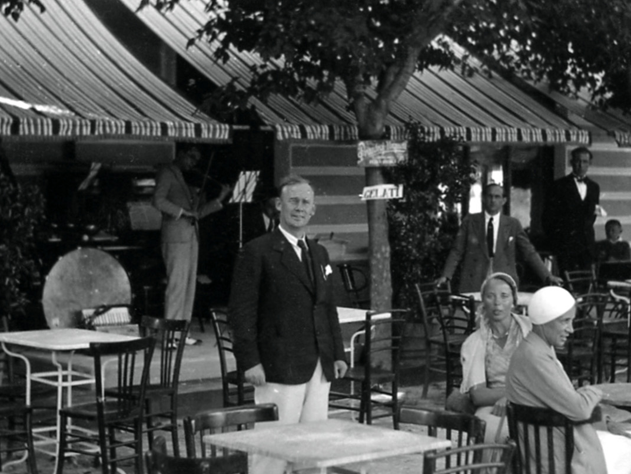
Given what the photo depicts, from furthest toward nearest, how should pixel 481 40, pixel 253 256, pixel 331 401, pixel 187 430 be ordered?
pixel 481 40 > pixel 331 401 > pixel 253 256 > pixel 187 430

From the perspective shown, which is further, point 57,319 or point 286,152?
point 286,152

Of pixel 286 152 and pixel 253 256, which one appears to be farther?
pixel 286 152

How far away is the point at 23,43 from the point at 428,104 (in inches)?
192

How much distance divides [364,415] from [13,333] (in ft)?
8.66

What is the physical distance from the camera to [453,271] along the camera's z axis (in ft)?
43.1

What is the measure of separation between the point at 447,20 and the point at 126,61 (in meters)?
3.49

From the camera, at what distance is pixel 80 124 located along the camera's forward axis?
12.1 meters

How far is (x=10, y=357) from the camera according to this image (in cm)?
1031

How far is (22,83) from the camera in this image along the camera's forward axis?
41.1ft

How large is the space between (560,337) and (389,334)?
6.42 metres

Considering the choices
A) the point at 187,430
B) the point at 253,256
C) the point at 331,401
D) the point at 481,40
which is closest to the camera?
the point at 187,430

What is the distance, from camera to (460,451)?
566cm

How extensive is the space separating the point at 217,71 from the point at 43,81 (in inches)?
90.4

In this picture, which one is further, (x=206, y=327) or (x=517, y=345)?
(x=206, y=327)

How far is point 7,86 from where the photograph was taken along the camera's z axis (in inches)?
486

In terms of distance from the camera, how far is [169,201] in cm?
1371

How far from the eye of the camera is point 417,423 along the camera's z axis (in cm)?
640

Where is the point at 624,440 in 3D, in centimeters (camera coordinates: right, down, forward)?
(152, 100, 678)

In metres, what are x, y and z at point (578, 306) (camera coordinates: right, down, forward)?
(2.20, 0.58, 11.55)

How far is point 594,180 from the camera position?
65.3 ft

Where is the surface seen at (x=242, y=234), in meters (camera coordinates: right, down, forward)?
(-0.85, -0.03, 16.25)

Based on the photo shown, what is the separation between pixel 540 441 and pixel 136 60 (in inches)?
333
